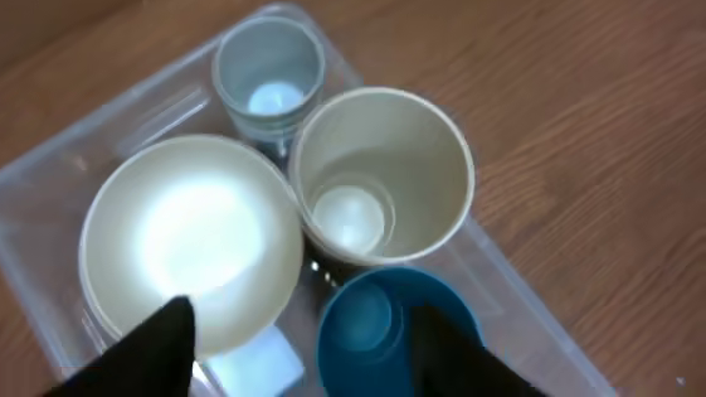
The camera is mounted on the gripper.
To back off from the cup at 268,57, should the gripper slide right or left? Right
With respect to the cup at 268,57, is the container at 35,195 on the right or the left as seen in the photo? Left
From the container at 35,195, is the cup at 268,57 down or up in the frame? Up
